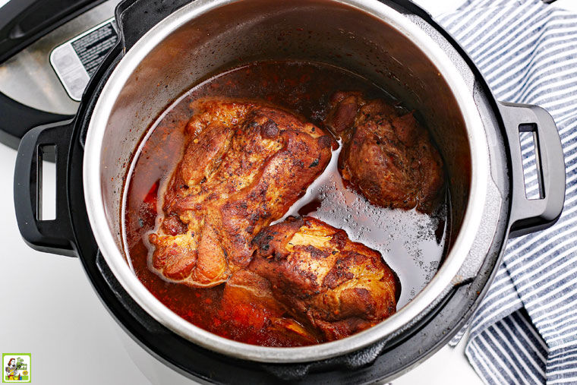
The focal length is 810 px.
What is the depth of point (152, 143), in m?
0.57
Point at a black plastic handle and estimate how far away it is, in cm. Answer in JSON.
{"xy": [546, 168], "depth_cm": 49.4}
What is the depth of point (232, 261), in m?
0.53
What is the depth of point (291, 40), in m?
0.57
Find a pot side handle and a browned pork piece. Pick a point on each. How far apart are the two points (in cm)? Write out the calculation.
Pot side handle: pixel (32, 189), depth ≈ 49.8 cm
Browned pork piece: pixel (232, 187), depth ≈ 53.1 cm
Difference in the image plane ≈ 12.1 cm
Depth difference = 53.1 − 49.8 = 3.3 cm
Total distance = √(difference in the image plane² + depth difference²) = √(12.1² + 3.3²) = 12.5 cm
